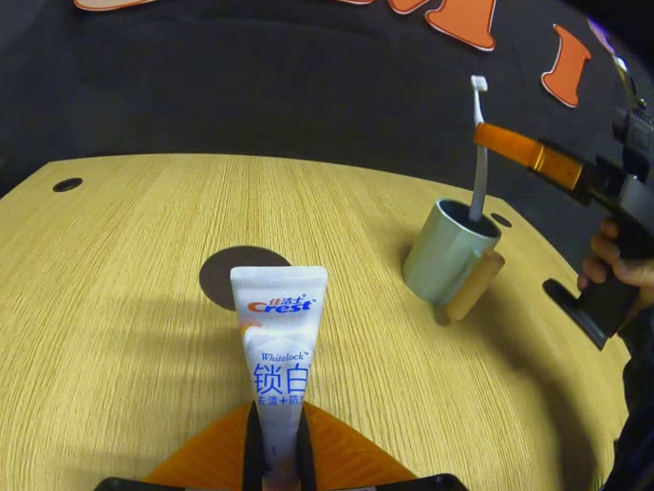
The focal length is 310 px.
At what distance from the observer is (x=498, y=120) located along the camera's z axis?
2.409 ft

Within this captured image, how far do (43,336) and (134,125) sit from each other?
0.643 metres

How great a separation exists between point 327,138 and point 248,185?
33.2 cm

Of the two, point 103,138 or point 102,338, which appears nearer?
point 102,338

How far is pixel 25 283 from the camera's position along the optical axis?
21.5 centimetres

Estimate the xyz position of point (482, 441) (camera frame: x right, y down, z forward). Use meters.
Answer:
(0.160, 0.196, 0.202)

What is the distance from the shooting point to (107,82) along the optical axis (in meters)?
0.482

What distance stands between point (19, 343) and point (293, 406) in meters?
0.279

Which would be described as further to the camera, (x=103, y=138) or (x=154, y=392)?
(x=103, y=138)

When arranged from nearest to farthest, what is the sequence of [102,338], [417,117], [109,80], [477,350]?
[102,338] < [477,350] < [109,80] < [417,117]

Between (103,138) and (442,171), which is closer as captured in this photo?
(103,138)

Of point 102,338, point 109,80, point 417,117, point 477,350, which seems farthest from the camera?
point 417,117

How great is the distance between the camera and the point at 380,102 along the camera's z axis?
0.682 meters

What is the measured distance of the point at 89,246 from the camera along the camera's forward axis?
296mm

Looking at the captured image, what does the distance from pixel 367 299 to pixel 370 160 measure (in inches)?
23.43

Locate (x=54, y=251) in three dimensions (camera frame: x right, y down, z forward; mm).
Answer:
(-342, -6, 272)

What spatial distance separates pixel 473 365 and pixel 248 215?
0.370m

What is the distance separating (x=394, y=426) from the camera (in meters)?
0.203

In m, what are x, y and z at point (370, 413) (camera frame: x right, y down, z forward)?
(0.042, 0.152, 0.211)

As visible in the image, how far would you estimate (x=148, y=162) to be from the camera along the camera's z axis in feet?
1.803

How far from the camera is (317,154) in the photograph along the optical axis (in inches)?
30.53

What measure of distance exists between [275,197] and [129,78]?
0.510 meters

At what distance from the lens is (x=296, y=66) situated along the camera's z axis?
0.585 metres
